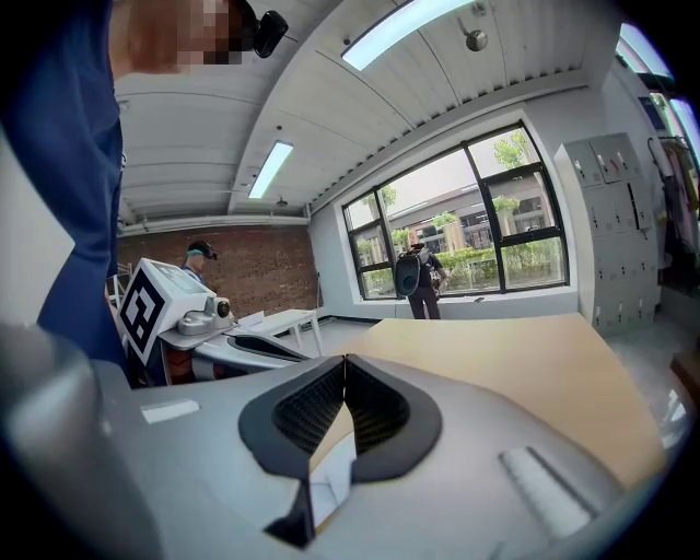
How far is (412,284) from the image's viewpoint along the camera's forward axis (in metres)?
1.621

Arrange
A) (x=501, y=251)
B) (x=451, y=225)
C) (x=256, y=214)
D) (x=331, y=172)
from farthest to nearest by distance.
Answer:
1. (x=256, y=214)
2. (x=331, y=172)
3. (x=451, y=225)
4. (x=501, y=251)

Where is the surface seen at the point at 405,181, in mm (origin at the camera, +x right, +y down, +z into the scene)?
(908, -1510, 2375)

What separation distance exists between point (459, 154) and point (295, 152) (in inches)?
87.22

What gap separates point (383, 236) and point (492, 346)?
8.343 feet

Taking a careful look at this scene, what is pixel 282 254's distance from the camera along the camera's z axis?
3.398 metres

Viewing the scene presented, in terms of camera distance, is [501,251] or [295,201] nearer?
[501,251]

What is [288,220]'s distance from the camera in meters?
3.249

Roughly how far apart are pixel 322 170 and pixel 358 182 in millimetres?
644

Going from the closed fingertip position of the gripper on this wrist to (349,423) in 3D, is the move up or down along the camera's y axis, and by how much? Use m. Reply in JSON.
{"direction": "down", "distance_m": 0.258}

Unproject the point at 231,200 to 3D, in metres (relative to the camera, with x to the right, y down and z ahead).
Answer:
(-1.834, -1.154, 2.127)

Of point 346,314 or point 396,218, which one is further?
point 346,314

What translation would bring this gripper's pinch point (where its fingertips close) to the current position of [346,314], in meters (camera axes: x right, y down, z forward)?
(-0.052, 0.806, 3.373)

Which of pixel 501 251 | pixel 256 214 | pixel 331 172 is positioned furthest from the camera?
pixel 256 214

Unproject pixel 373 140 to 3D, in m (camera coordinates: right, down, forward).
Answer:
(0.336, -1.832, 1.874)

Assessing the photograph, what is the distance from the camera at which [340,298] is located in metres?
3.516

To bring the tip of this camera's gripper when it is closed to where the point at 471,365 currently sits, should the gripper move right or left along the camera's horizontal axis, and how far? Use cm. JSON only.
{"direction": "right", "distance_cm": 34.7}

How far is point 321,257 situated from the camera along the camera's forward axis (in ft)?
12.298

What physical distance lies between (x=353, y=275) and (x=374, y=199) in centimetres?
151.4

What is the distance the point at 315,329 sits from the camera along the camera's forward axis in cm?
159.4

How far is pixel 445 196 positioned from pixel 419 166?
0.604 m

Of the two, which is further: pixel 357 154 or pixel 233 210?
pixel 233 210

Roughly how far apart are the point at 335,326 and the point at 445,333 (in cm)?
281.1

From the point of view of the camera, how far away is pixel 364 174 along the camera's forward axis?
239.6cm

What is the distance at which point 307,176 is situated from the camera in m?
2.441

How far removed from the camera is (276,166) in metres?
1.568

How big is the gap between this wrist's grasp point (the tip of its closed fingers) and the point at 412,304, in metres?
1.892
